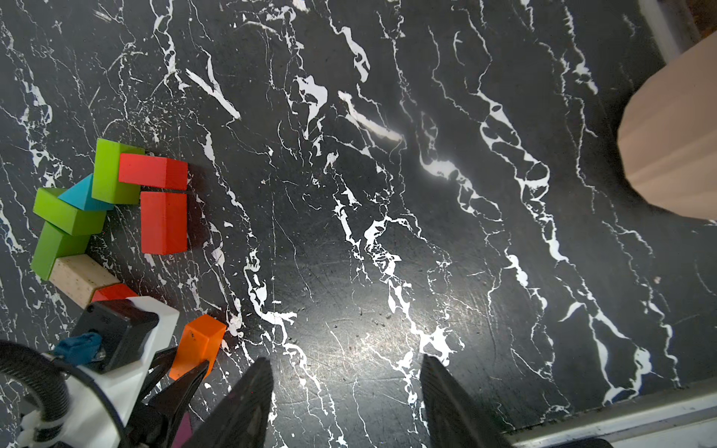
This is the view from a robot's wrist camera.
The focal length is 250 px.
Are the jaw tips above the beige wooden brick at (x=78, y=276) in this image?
No.
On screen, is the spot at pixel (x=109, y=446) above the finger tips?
No.
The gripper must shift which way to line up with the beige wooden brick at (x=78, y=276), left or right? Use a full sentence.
Compared with the jaws, the beige wooden brick at (x=78, y=276) is off to the left.
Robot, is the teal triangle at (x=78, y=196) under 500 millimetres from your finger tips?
yes
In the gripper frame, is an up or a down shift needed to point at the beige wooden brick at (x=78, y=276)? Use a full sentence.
To aim directly at the beige wooden brick at (x=78, y=276), the end effector must shift, in its own frame, down.
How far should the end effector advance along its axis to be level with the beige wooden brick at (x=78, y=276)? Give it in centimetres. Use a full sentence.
The approach depth from the fingertips to the beige wooden brick at (x=78, y=276) is about 16.1 centimetres.
